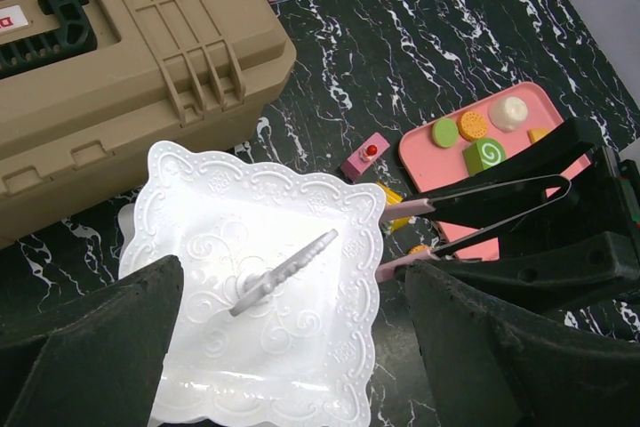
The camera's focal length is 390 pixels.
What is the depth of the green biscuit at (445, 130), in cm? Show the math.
Actual span ≈ 4.6 cm
Edges: (445, 117), (445, 148)
Apparent span = 148 - 117 = 31 px
Depth = focal length × actual span / apparent span = 390 × 4.6 / 31 = 57.9 cm
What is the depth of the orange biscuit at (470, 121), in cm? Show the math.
Actual span ≈ 4.6 cm
Edges: (468, 111), (476, 139)
Apparent span = √((476 - 468)² + (139 - 111)²) = 29 px
Depth = focal length × actual span / apparent span = 390 × 4.6 / 29 = 61.9 cm
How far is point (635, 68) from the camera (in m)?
0.701
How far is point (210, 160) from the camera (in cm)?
23.0
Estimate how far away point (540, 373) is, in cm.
6.7
